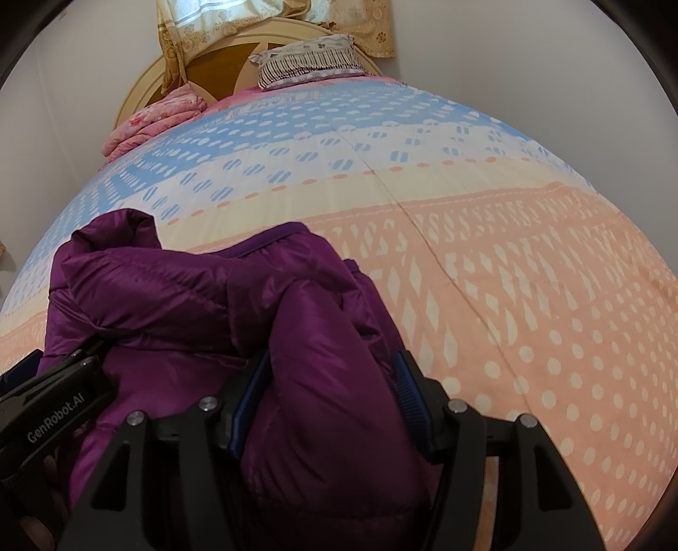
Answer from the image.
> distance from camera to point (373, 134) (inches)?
12.6 inches.
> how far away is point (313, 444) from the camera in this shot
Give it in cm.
6.1 centimeters.
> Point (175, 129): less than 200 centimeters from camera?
Yes.
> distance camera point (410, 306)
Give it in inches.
5.5 inches.
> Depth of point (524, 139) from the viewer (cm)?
32.4 centimeters.
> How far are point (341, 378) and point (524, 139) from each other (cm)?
53.7 centimeters.
